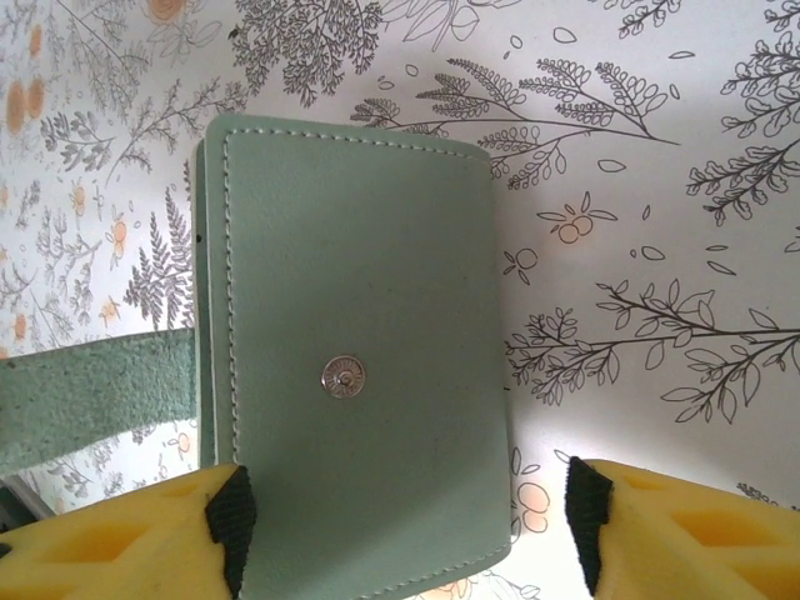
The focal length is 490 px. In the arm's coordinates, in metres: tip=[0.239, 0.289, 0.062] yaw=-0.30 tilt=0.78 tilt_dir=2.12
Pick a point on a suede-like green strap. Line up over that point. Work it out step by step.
Suede-like green strap: at (86, 406)
Going straight down, the gripper lands at: (488, 448)
Gap right in the picture: about -0.051 m
Gap up in the picture: about 0.016 m
Picture right, in the arm's axes = (cos(yaw), sin(yaw)) = (cos(-0.30), sin(-0.30)) = (0.955, -0.296)
Picture up, in the arm's axes = (-sin(yaw), cos(yaw)) = (0.296, 0.955)
Move = gap right * picture right + gap up * picture up = -0.051 * (0.955, -0.296) + 0.016 * (0.296, 0.955) = (-0.044, 0.030) m
Goal = tip + move = (0.239, 0.289) + (-0.044, 0.030) = (0.195, 0.319) m
Length of the move = sqrt((-0.044)^2 + 0.030^2) = 0.053 m
Lined up already (within 0.02 m)? 0.053 >= 0.02, so no
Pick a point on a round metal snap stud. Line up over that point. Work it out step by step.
Round metal snap stud: at (340, 374)
Going straight down, the gripper lands at: (488, 448)
Gap right in the picture: about -0.016 m
Gap up in the picture: about 0.021 m
Picture right, in the arm's axes = (cos(yaw), sin(yaw)) = (cos(-0.30), sin(-0.30)) = (0.955, -0.296)
Picture up, in the arm's axes = (-sin(yaw), cos(yaw)) = (0.296, 0.955)
Move = gap right * picture right + gap up * picture up = -0.016 * (0.955, -0.296) + 0.021 * (0.296, 0.955) = (-0.009, 0.025) m
Goal = tip + move = (0.239, 0.289) + (-0.009, 0.025) = (0.230, 0.314) m
Length of the move = sqrt((-0.009)^2 + 0.025^2) = 0.027 m
Lined up already (within 0.02 m)? 0.027 >= 0.02, so no
